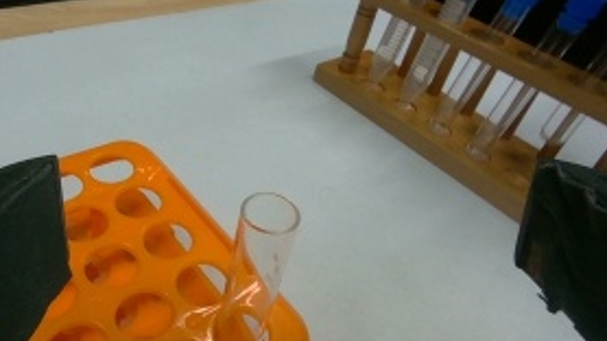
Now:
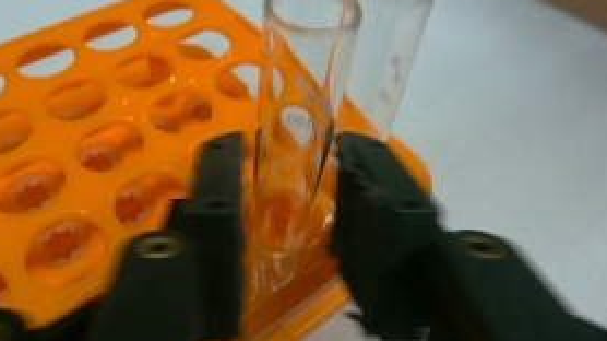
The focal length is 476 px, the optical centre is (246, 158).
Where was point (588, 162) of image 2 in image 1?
[454, 314]
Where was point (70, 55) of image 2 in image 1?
hidden
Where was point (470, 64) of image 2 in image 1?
[368, 216]
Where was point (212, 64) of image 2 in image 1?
[143, 222]
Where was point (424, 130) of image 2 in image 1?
[324, 275]
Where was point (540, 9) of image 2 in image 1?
[430, 170]
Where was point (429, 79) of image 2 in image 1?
[333, 228]
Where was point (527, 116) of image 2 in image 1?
[409, 268]
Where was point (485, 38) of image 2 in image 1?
[383, 193]
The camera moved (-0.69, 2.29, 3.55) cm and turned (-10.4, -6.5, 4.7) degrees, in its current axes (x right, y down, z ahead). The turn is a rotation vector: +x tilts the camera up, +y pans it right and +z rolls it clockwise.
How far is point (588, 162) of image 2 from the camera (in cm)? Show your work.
Same point in image 1: (454, 314)
Lens distortion: small
With the camera's turn undone = (454, 314) rotated by (10.4, 6.5, -4.7) degrees = (521, 209)
Parallax in x = 521 − 588 = -67 px
Pixels from centre = 521 − 246 = 275 px
Depth = (focal length × move right − pixels from centre × move ahead) / parallax = (476 × (-0.69) − 275 × 3.55) / (-67) = (-328.44 − 976.25) / (-67) = -1304.69 / (-67) = 19.5 cm
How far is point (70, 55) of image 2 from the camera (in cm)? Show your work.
Same point in image 1: hidden, so can't triangulate
Depth ≈ 16.0 cm
